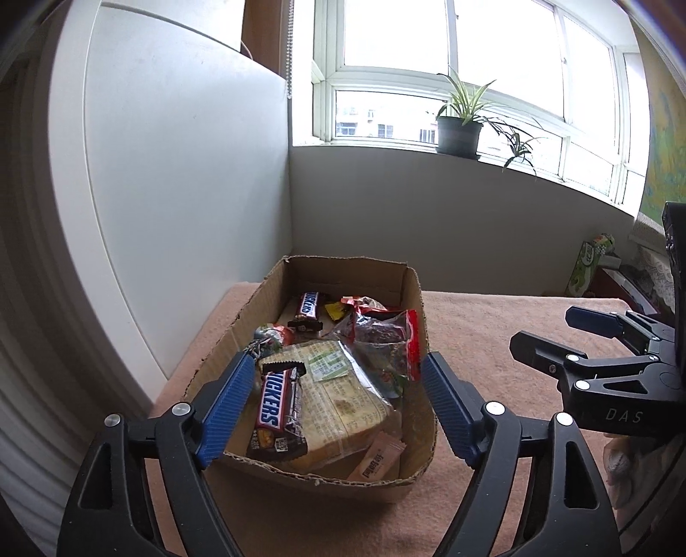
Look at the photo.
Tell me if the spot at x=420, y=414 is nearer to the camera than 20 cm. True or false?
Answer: True
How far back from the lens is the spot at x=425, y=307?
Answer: 34.3 cm
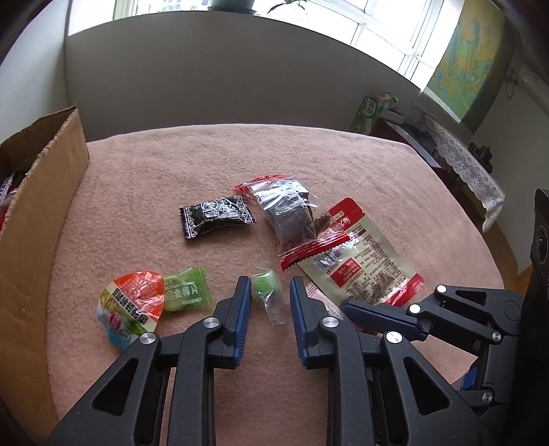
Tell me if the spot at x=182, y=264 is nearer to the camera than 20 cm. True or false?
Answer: True
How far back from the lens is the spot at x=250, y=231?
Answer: 15.0 cm
